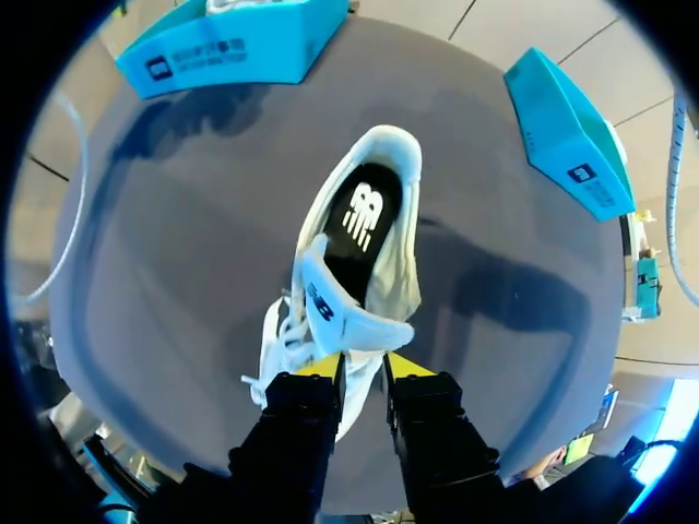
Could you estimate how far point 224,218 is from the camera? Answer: 8.5 inches
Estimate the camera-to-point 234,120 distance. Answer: 8.8 inches
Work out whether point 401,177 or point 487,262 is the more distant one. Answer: point 487,262
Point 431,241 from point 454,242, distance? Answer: 1.3 inches
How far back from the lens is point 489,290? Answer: 10.7 inches
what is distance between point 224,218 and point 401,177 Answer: 7.6 inches
